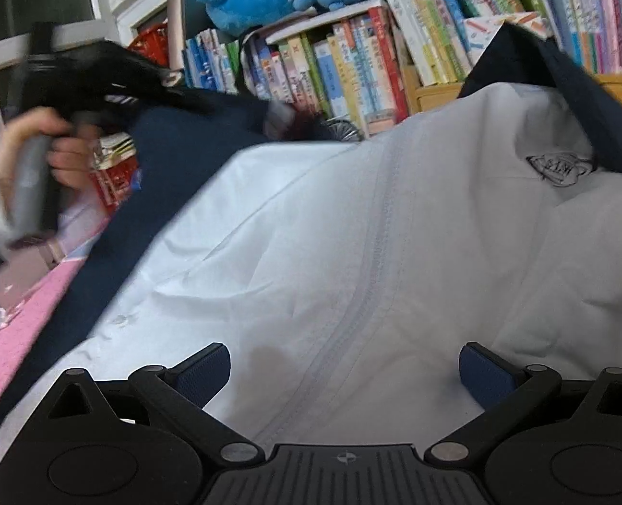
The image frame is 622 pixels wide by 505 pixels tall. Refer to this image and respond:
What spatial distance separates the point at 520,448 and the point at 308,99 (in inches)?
22.86

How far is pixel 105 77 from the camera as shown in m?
0.20

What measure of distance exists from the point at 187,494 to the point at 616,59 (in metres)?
0.62

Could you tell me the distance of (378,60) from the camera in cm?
48.1

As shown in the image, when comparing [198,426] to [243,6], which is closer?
[198,426]

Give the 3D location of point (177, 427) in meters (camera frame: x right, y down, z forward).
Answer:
(-0.028, 0.035, 0.064)

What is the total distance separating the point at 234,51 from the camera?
52.9 cm

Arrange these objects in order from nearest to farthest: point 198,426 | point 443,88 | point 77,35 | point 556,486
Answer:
point 556,486 → point 198,426 → point 443,88 → point 77,35

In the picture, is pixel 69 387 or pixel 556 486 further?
pixel 69 387

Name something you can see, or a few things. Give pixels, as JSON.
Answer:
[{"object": "dark crest", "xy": [560, 169]}, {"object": "navy sleeve", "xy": [180, 133]}, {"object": "white garment", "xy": [319, 229]}]

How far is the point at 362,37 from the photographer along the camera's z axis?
474mm

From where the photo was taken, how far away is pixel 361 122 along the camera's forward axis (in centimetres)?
54.3

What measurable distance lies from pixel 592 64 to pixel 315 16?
1.398 feet

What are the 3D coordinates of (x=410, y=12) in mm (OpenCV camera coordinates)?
(143, -370, 452)

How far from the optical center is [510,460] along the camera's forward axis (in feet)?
0.16

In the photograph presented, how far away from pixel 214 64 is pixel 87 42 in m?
0.53

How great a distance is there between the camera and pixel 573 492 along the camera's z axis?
3.6 cm

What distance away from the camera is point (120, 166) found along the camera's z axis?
68.3 cm
